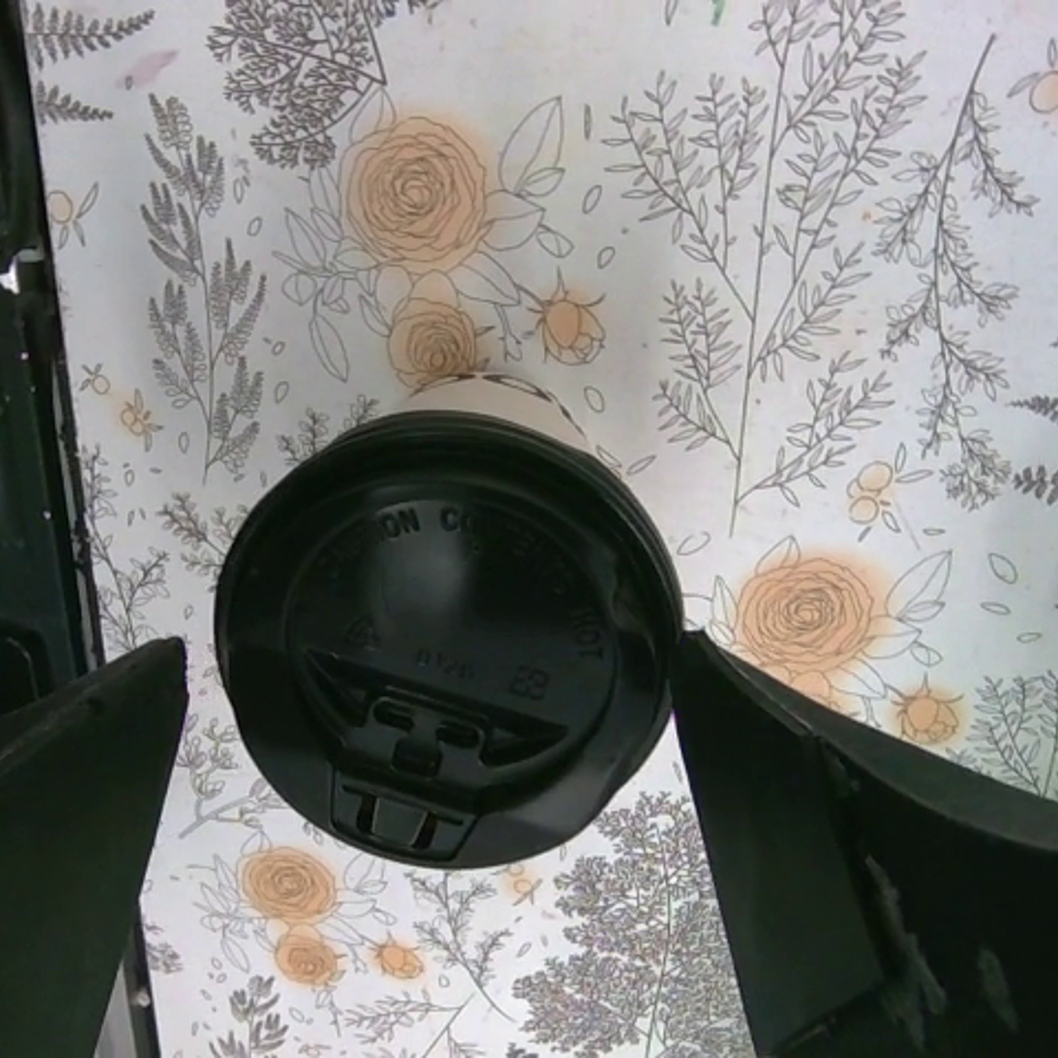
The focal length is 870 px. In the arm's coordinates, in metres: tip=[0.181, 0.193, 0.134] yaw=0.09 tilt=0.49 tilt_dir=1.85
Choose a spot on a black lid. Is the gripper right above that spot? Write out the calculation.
Black lid: pixel (450, 618)
Going straight down, the gripper lands at: (430, 635)
Error right in the picture ~ 0.004 m
Error up in the picture ~ 0.003 m
Picture right, in the arm's axes = (cos(yaw), sin(yaw)) = (cos(0.09), sin(0.09)) = (0.996, 0.090)
Picture up, in the arm's axes = (-sin(yaw), cos(yaw)) = (-0.090, 0.996)
Move = error right * picture right + error up * picture up = 0.004 * (0.996, 0.090) + 0.003 * (-0.090, 0.996) = (0.004, 0.003) m
Goal = tip + move = (0.181, 0.193) + (0.004, 0.003) = (0.185, 0.196) m
Length of the move = sqrt(0.004**2 + 0.003**2) = 0.005 m
Lined up (within 0.02 m)? 0.005 < 0.02, so yes
